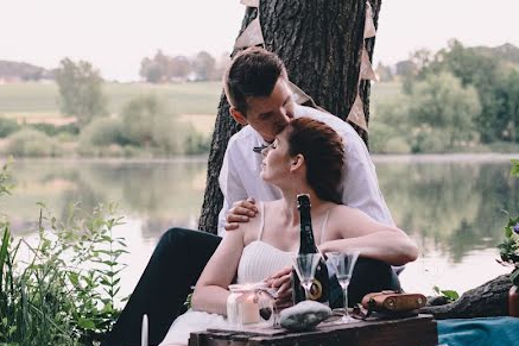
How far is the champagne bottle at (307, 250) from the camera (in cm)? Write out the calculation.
Endpoints: (304, 194), (304, 300)
Physical span ≈ 34.4 cm
Apparent span = 300 - 194 = 106 px
Focal length ≈ 1010 px
Distance from the camera = focal length * physical span / apparent span = 1010 * 34.4 / 106 = 327.8 cm
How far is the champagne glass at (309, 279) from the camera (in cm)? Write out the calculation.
Endpoints: (307, 253), (307, 300)
Physical span ≈ 14.3 cm
Apparent span = 300 - 253 = 47 px
Distance from the camera = focal length * physical span / apparent span = 1010 * 14.3 / 47 = 307.3 cm
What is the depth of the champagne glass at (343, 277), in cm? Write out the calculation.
Endpoints: (342, 251), (342, 321)
Physical span ≈ 21.7 cm
Apparent span = 321 - 251 = 70 px
Distance from the camera = focal length * physical span / apparent span = 1010 * 21.7 / 70 = 313.1 cm
